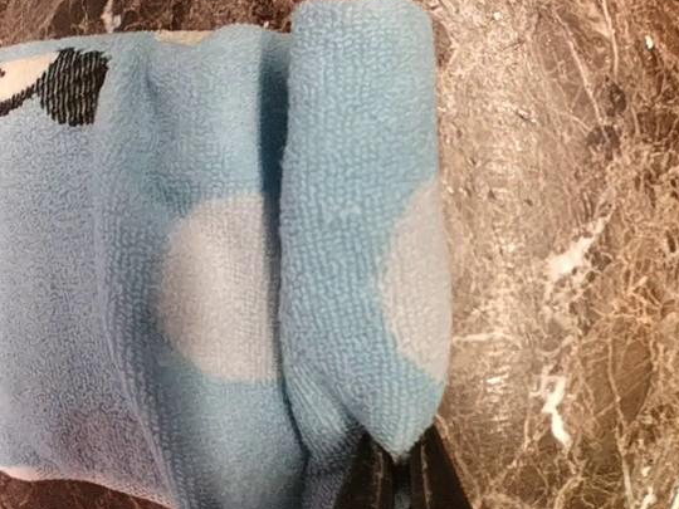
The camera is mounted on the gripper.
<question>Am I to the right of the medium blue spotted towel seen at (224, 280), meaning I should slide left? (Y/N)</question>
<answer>Y</answer>
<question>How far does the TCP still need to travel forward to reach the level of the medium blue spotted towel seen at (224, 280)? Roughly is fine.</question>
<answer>Looks like 9 mm.</answer>
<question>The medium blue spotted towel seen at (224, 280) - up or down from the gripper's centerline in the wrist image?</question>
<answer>Needs to go up.</answer>
